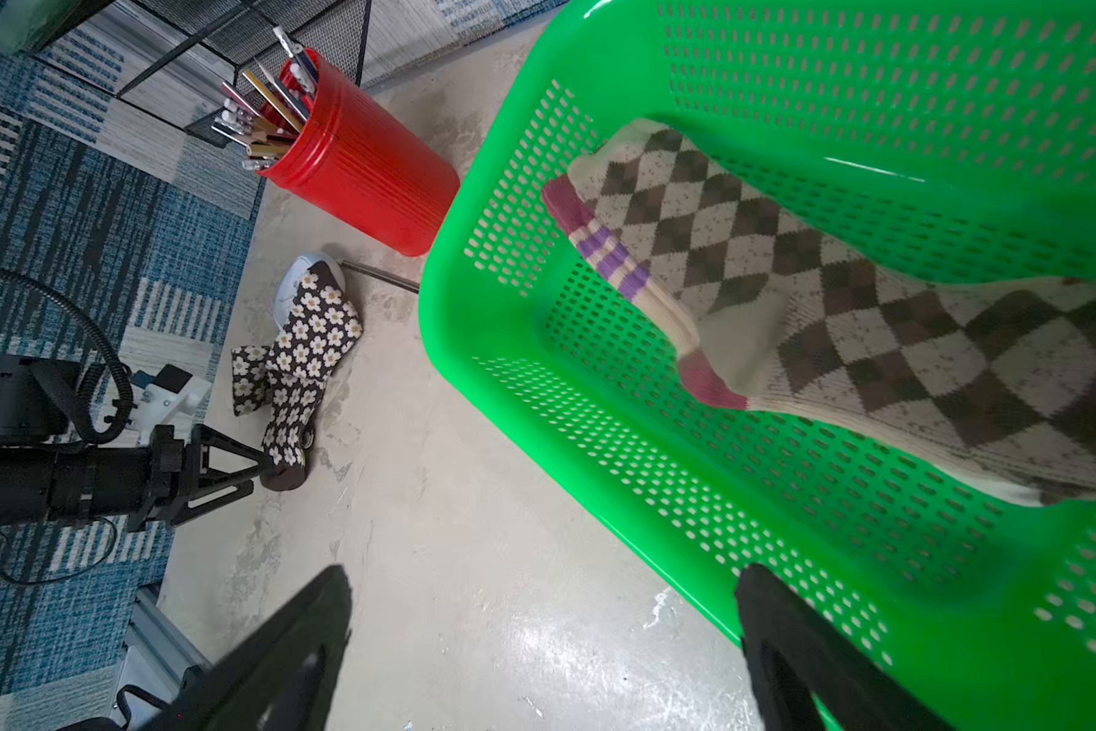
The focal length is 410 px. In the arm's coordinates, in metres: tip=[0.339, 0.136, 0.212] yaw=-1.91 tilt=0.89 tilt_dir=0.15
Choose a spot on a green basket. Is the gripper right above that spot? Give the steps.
Green basket: pixel (445, 301)
Spot straight below the gripper: (661, 550)
Offset right in the image ≈ -0.141 m
Offset up in the image ≈ 0.142 m
Image right, in the arm's axes = (cos(yaw), sin(yaw)) = (cos(-1.91), sin(-1.91)) = (-0.333, -0.943)
Image up, in the arm's axes = (-sin(yaw), cos(yaw)) = (0.943, -0.333)
Move = offset right * image right + offset up * image up = -0.141 * (-0.333, -0.943) + 0.142 * (0.943, -0.333) = (0.181, 0.086) m
New position = tip + move = (0.339, 0.136) + (0.181, 0.086) = (0.520, 0.222) m
Distance to move = sqrt(0.181^2 + 0.086^2) = 0.200 m
Lined up (within 0.02 m)? 0.200 >= 0.02, so no
